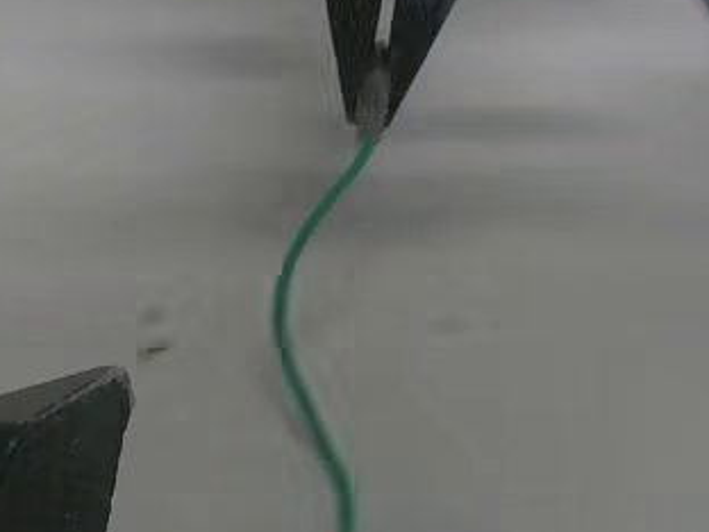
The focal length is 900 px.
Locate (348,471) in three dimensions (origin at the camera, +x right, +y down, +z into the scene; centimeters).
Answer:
(-0.1, 3.8, 16.4)

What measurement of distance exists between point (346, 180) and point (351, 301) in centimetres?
4.1

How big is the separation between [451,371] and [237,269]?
0.177 ft

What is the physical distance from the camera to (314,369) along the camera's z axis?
182 millimetres

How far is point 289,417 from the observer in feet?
0.567

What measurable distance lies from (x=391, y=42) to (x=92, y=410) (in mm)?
129

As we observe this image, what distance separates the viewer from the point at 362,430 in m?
0.171

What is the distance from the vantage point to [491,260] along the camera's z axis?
0.206m

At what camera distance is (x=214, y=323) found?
19.0 cm

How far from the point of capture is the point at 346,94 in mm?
201

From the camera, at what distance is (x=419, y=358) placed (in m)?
0.185

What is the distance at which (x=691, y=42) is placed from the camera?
283 mm

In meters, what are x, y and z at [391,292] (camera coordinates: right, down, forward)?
(0.008, 0.006, 0.198)

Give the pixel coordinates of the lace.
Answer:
(346, 505)

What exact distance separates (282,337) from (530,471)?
5.8cm
